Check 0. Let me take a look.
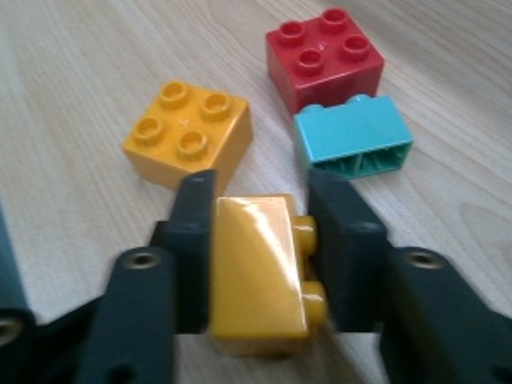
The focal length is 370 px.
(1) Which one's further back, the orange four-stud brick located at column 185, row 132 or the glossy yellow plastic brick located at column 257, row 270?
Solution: The orange four-stud brick.
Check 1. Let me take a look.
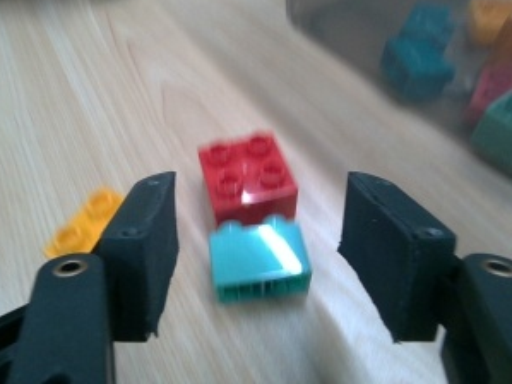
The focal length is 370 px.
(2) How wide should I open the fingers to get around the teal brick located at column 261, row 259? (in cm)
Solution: ~3.1 centimetres.
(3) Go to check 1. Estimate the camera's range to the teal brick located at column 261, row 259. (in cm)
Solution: ~12.1 centimetres.
